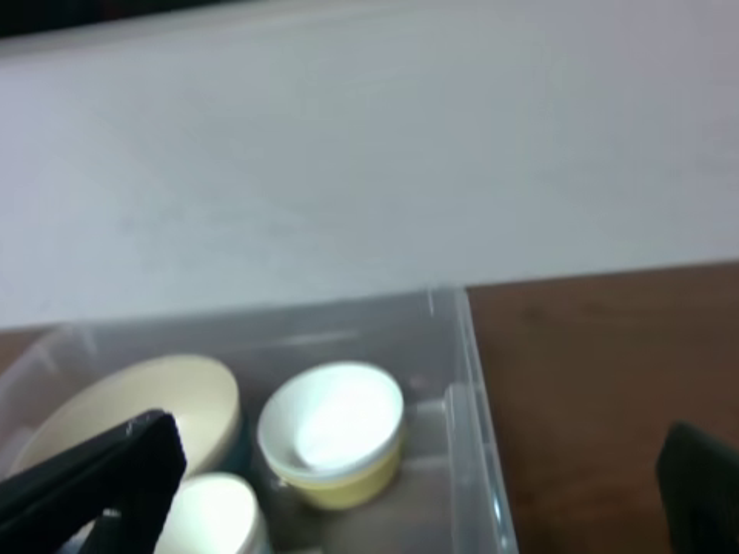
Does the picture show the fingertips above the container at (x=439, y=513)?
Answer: yes
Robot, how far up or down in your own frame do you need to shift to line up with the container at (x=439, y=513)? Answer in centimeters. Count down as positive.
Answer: 26
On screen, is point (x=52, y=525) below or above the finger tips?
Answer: below
